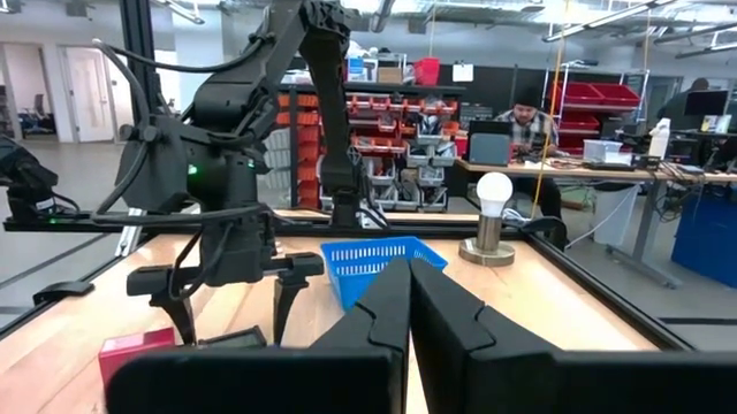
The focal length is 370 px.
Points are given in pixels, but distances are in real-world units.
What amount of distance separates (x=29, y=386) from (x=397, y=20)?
4615 millimetres

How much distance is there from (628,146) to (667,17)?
2640 mm

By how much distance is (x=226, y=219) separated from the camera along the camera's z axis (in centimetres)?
32.7

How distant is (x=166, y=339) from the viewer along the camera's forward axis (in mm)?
331

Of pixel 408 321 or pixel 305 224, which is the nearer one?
pixel 408 321

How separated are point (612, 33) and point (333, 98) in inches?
191.39

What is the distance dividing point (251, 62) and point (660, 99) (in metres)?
5.066

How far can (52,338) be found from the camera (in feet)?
1.304

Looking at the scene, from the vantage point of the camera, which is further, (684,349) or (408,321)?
(684,349)

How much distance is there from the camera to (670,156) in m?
2.613

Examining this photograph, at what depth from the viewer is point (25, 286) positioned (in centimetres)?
216.1

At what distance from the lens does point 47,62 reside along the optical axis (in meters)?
4.097

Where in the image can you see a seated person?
(523, 121)

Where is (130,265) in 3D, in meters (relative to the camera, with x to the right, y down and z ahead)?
(-0.372, 0.087, 0.577)

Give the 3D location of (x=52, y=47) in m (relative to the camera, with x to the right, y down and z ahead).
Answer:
(-3.491, -1.771, 4.077)

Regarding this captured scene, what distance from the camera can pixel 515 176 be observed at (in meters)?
2.157

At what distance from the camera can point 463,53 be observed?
4271 millimetres

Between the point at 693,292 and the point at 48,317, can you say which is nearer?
the point at 48,317
